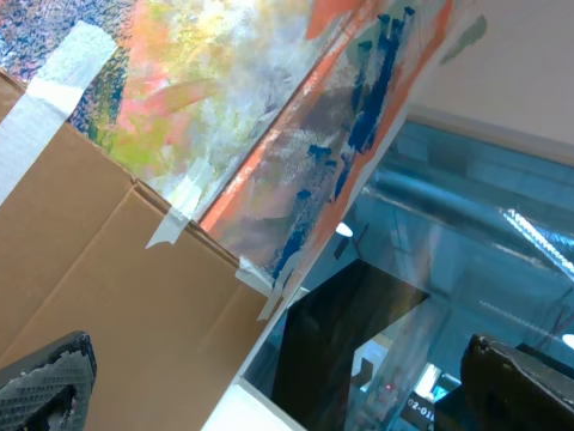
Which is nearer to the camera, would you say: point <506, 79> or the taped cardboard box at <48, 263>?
The taped cardboard box at <48, 263>

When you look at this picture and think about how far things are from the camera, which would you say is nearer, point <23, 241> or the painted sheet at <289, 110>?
Point <23, 241>

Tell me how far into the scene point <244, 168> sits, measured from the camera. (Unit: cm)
Approx. 70.6cm

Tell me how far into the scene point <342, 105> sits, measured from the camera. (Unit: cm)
Approx. 88.2cm

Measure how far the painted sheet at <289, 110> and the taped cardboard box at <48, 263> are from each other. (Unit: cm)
Approx. 48.2cm

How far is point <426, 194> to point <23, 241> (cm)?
Approx. 92.9cm

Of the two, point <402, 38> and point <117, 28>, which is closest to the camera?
Point <117, 28>

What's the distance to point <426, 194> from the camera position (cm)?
Approx. 106.4cm

